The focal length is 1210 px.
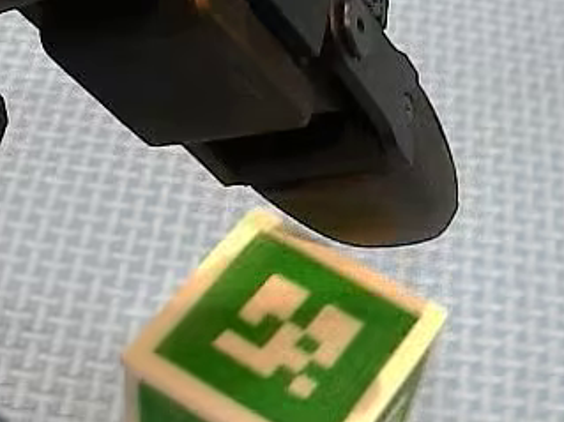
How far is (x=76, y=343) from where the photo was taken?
21.6 cm

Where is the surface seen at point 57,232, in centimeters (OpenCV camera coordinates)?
(-4.4, 0.4, 23.3)

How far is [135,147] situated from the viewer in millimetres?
250

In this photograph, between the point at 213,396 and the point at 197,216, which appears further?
the point at 197,216

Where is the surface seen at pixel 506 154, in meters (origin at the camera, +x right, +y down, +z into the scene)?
(0.049, -0.013, 0.257)

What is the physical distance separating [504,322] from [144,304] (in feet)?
0.225

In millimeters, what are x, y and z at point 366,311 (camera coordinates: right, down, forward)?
(13, 15, 178)

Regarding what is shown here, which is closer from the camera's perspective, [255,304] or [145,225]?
[255,304]

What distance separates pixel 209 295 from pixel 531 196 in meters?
0.097

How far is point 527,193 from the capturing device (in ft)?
0.818

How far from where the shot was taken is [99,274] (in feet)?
0.743

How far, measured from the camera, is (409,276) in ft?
0.761

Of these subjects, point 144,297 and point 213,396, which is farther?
point 144,297

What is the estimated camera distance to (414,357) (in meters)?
0.173

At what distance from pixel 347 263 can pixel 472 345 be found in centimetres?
5.0

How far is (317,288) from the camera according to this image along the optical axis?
0.180 metres

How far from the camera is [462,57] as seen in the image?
277mm

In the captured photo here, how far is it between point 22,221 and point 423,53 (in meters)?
0.102

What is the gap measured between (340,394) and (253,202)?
0.081 metres

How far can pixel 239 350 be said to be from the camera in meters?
0.171
